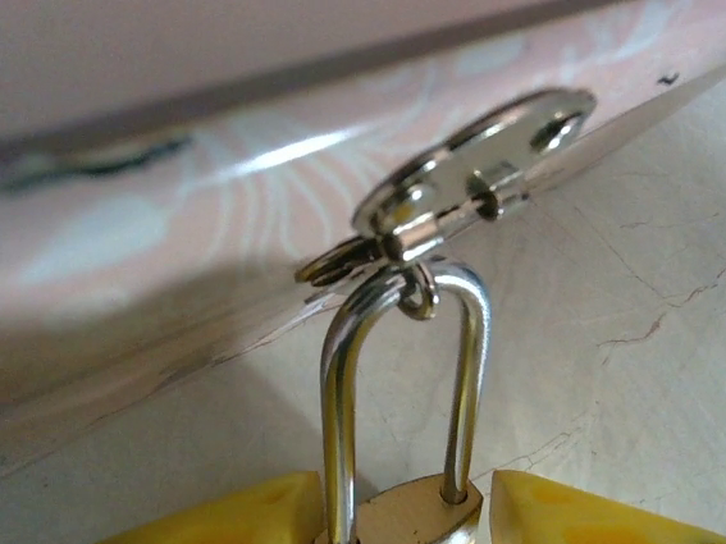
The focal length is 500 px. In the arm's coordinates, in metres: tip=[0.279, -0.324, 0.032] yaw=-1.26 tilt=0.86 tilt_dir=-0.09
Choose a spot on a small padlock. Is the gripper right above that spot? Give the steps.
Small padlock: at (400, 538)
Going straight down, the gripper lands at: (406, 499)
Error right in the picture ≈ -0.004 m
Error up in the picture ≈ -0.006 m
Picture right, in the arm's axes = (cos(yaw), sin(yaw)) = (cos(-1.26), sin(-1.26)) = (0.306, -0.952)
Picture up, in the arm's axes = (-sin(yaw), cos(yaw)) = (0.952, 0.306)
Move = error right × picture right + error up × picture up = -0.004 × (0.306, -0.952) + (-0.006) × (0.952, 0.306) = (-0.007, 0.002) m
New position = tip + move = (0.279, -0.324) + (-0.007, 0.002) = (0.272, -0.322) m
Length of the move = √((-0.007)² + 0.002²) = 0.007 m
Lined up (within 0.02 m)? 0.007 < 0.02, so yes
